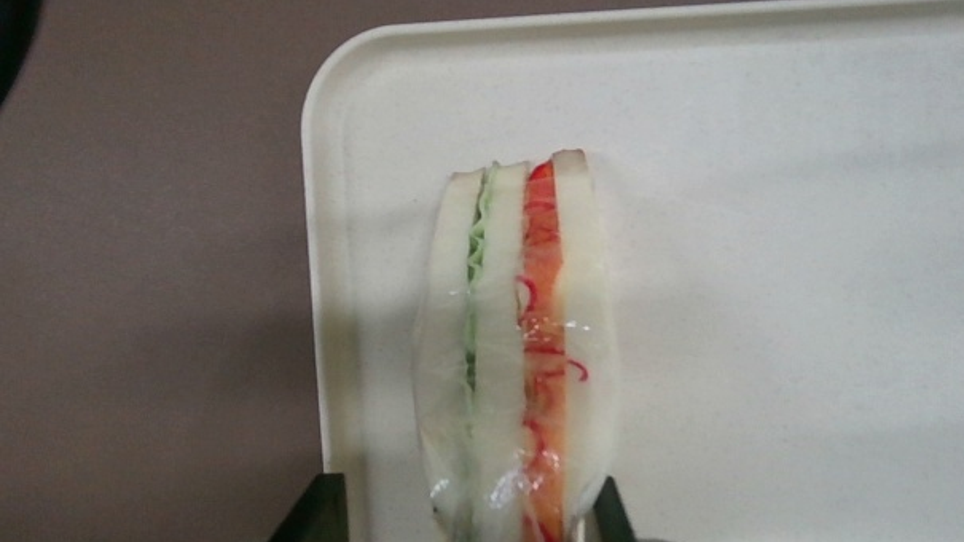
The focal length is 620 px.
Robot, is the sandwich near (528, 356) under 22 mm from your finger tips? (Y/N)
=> N
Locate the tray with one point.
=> (795, 228)
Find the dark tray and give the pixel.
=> I can't spot any dark tray.
